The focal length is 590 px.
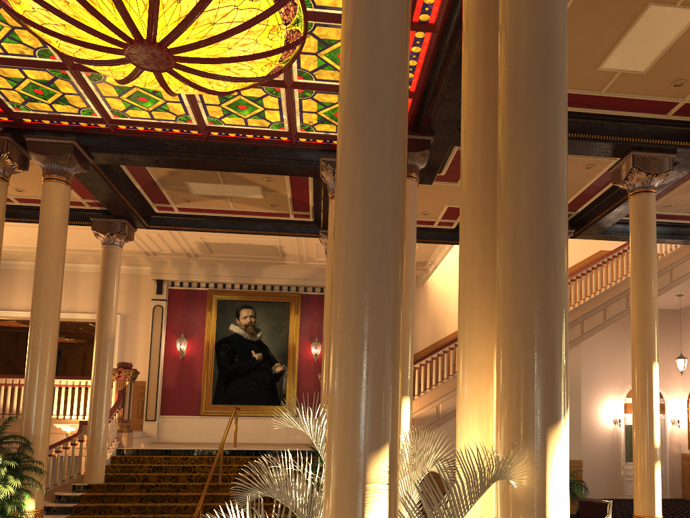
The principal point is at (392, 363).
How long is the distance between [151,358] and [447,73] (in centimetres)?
1193

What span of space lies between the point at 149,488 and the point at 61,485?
1568mm

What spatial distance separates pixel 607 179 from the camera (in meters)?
9.78

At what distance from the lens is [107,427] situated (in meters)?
10.9

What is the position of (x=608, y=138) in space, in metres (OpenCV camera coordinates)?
(2.89, -3.02, 7.88)

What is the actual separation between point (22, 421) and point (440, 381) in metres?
7.98

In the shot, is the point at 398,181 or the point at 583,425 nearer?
the point at 398,181

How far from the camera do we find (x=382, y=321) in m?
2.67

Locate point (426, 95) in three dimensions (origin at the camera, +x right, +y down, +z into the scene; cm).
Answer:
(40, -332, 726)

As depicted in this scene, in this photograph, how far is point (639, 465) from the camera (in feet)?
25.8

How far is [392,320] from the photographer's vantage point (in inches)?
107

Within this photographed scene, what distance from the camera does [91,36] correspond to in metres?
5.48

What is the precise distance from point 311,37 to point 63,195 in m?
4.25

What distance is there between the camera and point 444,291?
17207 mm

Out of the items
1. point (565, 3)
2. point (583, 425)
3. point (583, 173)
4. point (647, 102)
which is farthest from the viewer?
point (583, 425)

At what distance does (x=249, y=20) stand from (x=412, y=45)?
5.95 ft

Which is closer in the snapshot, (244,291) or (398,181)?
(398,181)

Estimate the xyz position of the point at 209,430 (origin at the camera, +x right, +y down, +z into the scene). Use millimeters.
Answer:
(-4864, 1804, 15745)

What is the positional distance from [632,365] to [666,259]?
7126mm

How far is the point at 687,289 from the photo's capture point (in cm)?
1546

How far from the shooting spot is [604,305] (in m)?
13.7

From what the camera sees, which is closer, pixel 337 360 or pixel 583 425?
pixel 337 360

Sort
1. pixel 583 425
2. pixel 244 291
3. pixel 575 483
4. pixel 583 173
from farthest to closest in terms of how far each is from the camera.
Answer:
pixel 583 425, pixel 244 291, pixel 575 483, pixel 583 173
